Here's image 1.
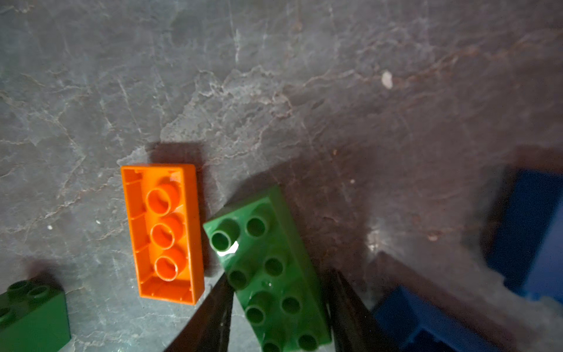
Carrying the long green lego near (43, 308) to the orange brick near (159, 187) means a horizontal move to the right in the frame.
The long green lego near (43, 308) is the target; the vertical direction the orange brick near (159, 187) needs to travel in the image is down.
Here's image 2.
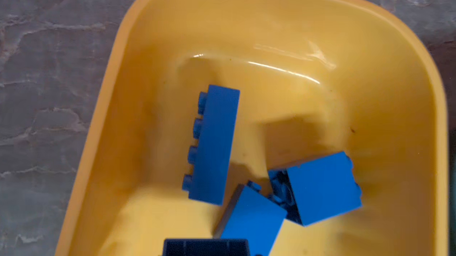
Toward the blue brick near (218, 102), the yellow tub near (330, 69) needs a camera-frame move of 7.9 centimeters to the left, 2.4 centimeters down and 2.5 centimeters back.
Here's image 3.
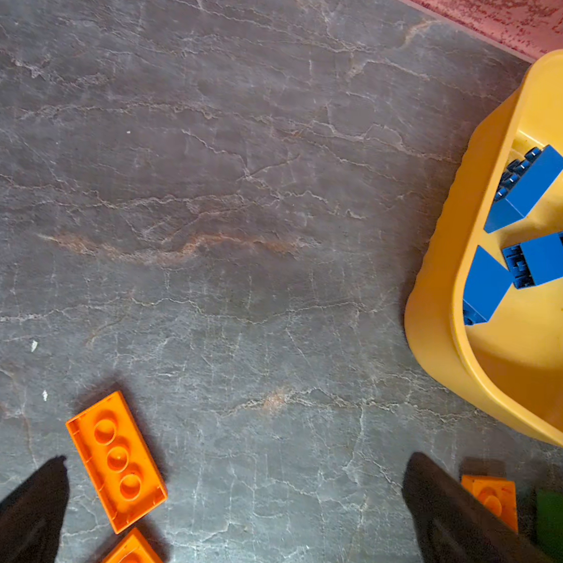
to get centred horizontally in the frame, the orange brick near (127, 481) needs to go right.
